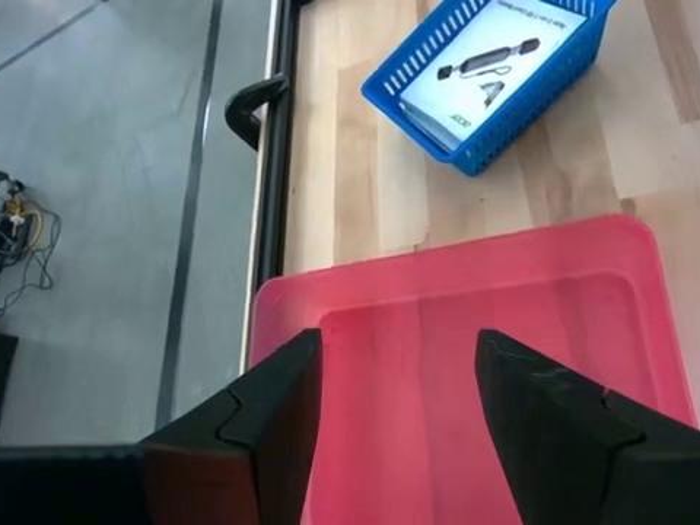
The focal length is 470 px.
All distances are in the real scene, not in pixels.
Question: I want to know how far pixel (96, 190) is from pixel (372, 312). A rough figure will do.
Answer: About 2.4 metres apart.

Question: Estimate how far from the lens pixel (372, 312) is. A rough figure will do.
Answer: Around 0.4 metres.

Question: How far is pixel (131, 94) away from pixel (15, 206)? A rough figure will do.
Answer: Straight line: 0.9 metres.

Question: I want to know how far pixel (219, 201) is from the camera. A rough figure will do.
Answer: Estimated at 1.9 metres.

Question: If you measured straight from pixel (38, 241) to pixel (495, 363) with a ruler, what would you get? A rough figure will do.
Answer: Looks like 2.9 metres.

